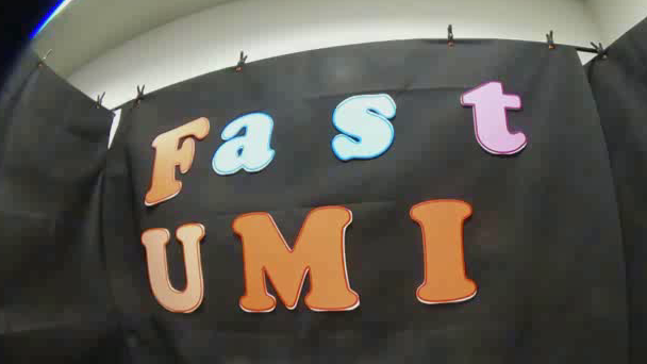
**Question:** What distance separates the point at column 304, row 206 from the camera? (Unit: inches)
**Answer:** ~37.2 in

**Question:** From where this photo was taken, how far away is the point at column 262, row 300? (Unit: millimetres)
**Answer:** ~889 mm

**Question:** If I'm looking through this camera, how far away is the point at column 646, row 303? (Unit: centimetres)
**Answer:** ~52.3 cm

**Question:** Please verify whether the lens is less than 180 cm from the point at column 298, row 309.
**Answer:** yes

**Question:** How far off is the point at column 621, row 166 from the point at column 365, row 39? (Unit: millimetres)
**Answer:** ~1047 mm

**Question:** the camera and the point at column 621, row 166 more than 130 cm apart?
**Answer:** no

